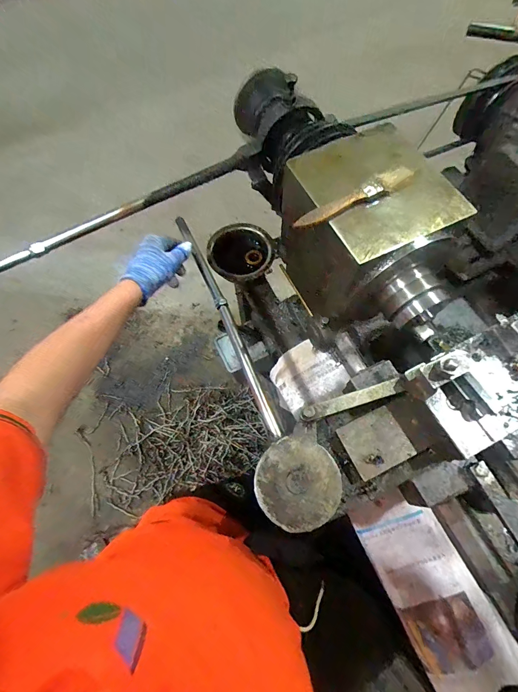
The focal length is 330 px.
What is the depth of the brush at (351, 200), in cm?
36.5
